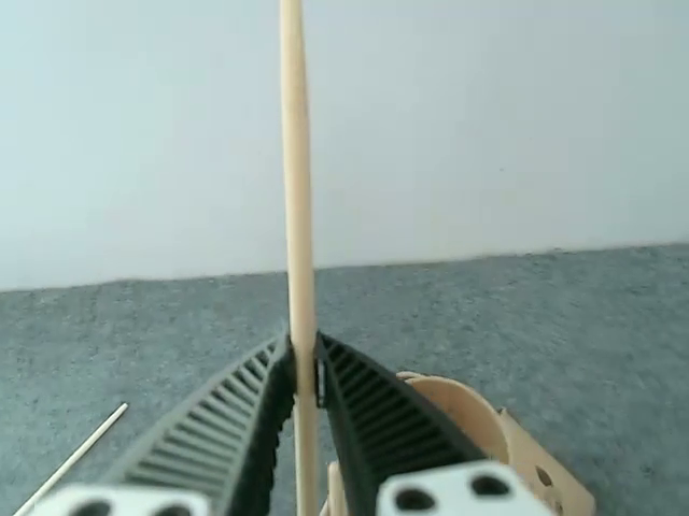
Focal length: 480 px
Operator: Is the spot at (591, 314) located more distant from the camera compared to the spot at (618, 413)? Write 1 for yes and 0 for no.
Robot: 1
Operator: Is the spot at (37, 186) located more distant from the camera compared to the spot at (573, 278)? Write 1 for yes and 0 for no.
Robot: 0
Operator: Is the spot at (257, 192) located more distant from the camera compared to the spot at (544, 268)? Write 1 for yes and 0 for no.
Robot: 0
